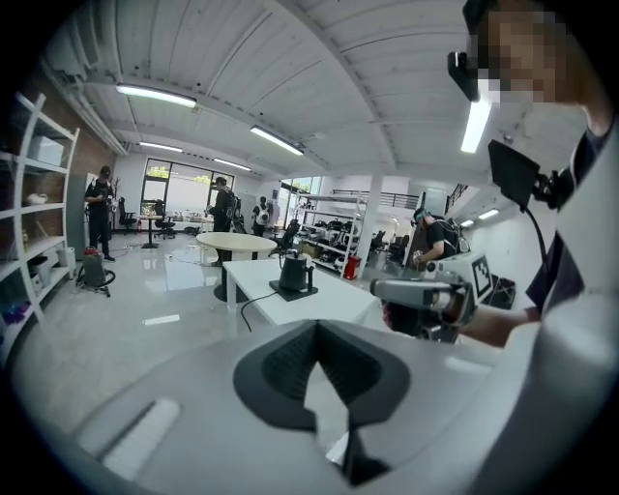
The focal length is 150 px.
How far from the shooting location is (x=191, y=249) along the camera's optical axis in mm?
2998

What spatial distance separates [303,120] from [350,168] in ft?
6.206

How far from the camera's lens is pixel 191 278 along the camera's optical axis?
184.7 centimetres

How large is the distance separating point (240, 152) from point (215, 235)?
3.341m

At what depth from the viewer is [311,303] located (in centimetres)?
62.7

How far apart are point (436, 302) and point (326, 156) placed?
402.6 cm

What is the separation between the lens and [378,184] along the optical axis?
3.071 meters

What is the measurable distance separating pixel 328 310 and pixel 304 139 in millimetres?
3092

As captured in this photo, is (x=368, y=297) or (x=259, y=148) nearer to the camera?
(x=368, y=297)

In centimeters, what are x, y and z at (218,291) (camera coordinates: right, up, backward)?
(-127.8, -59.4, -171.8)

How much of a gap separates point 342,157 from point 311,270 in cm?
357.7

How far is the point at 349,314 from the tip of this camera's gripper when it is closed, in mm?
548

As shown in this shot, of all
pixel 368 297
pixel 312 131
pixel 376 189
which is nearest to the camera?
pixel 368 297

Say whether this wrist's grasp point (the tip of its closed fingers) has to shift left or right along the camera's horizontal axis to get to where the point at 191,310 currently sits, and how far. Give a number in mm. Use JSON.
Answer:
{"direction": "left", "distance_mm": 1342}

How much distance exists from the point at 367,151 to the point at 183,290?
4.092 m

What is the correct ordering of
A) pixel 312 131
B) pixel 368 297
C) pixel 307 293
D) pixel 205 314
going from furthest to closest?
pixel 312 131 > pixel 205 314 > pixel 368 297 > pixel 307 293

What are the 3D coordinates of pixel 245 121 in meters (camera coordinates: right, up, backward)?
(-1.194, 2.219, -1.951)

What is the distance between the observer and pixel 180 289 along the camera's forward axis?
1.511m

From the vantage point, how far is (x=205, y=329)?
1.093 m

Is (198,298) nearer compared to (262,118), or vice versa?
(198,298)

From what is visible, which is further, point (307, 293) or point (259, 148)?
point (259, 148)

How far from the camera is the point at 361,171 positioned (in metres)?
3.371

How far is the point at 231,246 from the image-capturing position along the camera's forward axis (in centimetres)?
135.9

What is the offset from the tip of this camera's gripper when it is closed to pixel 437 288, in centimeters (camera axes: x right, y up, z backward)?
(15.1, 0.0, -4.0)

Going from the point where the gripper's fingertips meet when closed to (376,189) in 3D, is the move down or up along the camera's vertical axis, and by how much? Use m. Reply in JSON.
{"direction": "up", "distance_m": 1.389}

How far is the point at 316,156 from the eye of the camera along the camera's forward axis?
343.9 centimetres

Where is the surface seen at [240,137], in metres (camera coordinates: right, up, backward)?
(-1.726, 2.604, -2.769)
